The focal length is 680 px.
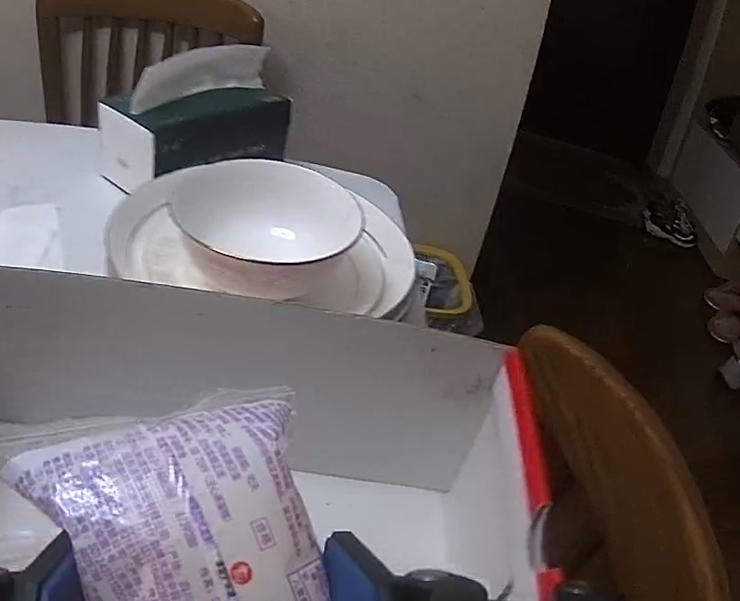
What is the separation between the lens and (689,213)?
2.68m

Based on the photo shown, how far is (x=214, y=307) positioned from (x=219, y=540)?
0.18 metres

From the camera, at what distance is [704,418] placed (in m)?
1.76

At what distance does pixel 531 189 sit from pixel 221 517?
2.56 metres

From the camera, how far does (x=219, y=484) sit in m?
0.13

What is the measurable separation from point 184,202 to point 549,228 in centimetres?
213.4

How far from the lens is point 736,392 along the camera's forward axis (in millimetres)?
1899

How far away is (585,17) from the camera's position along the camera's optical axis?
2649mm

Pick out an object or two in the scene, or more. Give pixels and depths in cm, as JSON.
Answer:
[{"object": "purple-printed snack packet", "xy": [191, 519], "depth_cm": 12.5}]

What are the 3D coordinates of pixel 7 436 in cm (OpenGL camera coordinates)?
(-19.6, -7.3, -33.0)

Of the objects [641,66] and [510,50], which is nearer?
[510,50]

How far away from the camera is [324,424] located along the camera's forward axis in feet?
1.12

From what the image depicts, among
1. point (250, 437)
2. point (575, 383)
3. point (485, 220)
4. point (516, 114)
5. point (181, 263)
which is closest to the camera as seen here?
point (250, 437)

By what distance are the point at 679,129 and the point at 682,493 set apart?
284.8 cm

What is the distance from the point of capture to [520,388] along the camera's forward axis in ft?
0.96

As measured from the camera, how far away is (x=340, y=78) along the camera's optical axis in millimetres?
1269

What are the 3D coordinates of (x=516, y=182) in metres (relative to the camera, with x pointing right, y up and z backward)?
(0.572, 0.453, -2.565)

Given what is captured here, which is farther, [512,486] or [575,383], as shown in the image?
[575,383]
